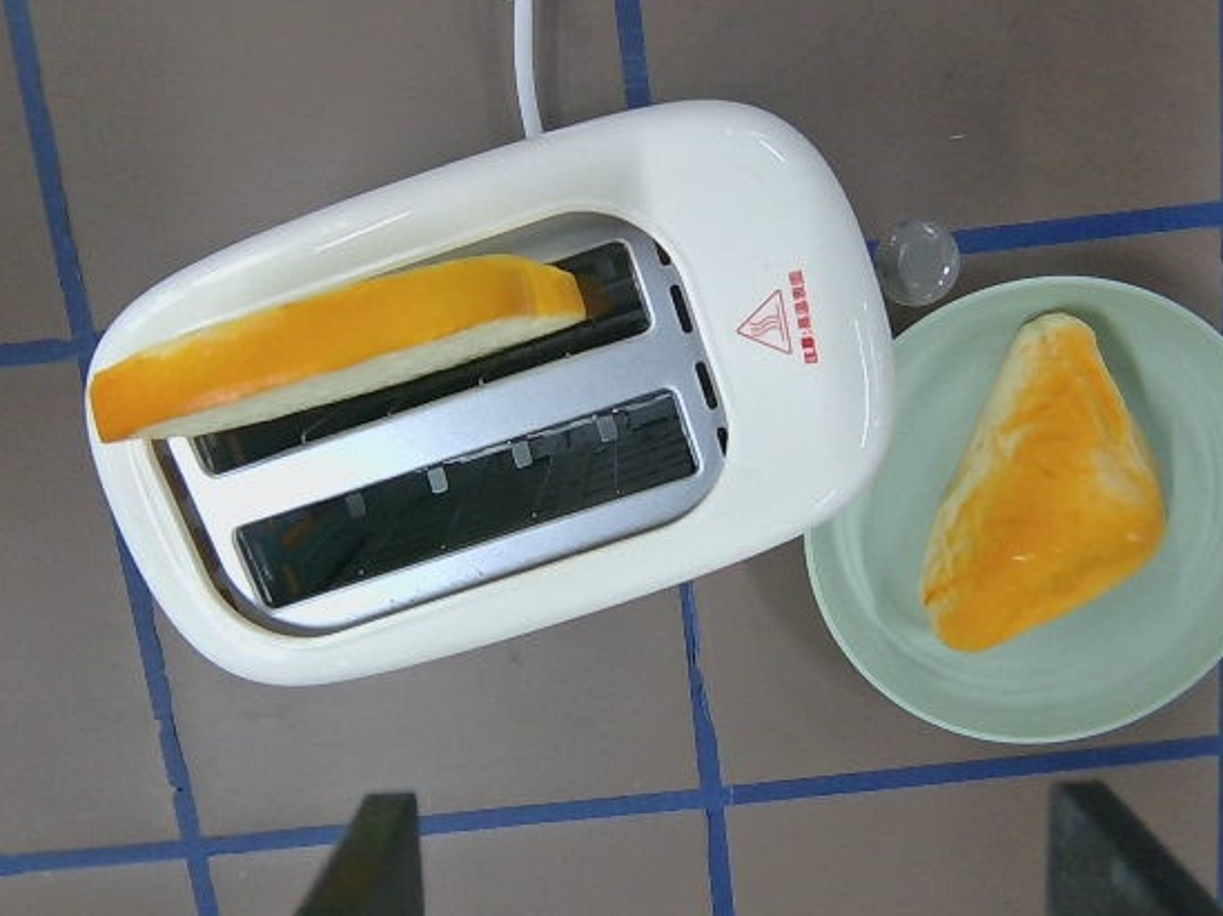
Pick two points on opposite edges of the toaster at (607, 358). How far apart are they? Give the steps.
Actual span ≈ 21.7 cm
Endpoints: (118, 525), (871, 268)
Span in pixels = √((871 − 118)² + (525 − 268)²) = 796 px
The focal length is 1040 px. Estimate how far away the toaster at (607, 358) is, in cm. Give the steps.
Distance from the camera = focal length × actual span ÷ span in pixels = 1040 × 21.7 ÷ 796 = 28.4 cm
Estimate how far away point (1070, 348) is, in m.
0.401
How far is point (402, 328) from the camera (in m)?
0.203
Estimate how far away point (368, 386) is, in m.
0.273
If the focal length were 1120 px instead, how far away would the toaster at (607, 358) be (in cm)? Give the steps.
Distance from the camera = focal length × actual span ÷ span in pixels = 1120 × 21.7 ÷ 796 = 30.5 cm
